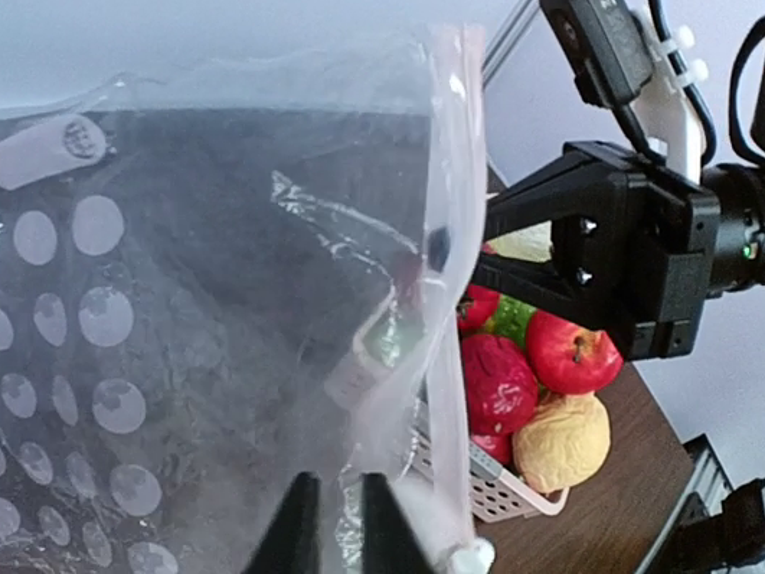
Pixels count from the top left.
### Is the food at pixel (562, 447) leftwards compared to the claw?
no

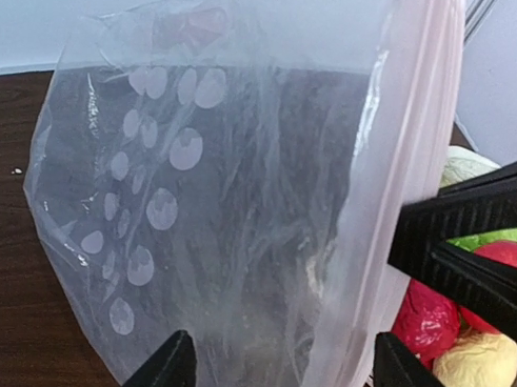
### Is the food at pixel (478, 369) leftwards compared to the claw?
no

